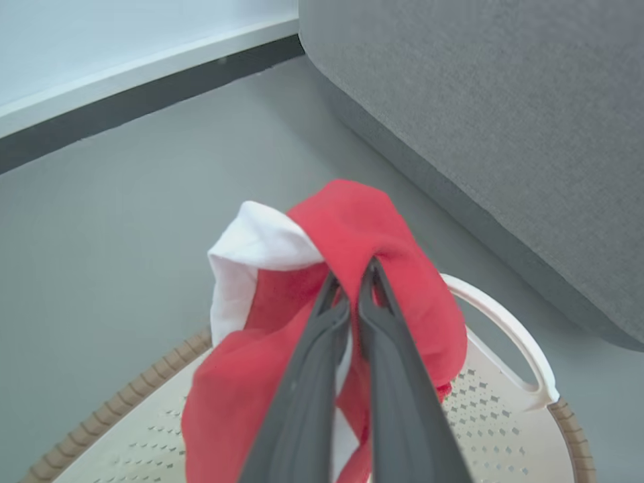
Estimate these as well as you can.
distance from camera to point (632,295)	24.0 cm.
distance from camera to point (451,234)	42.4 cm.
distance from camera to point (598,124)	20.8 cm.
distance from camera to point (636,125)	19.3 cm.
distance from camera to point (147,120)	44.6 cm.
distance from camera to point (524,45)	22.1 cm.
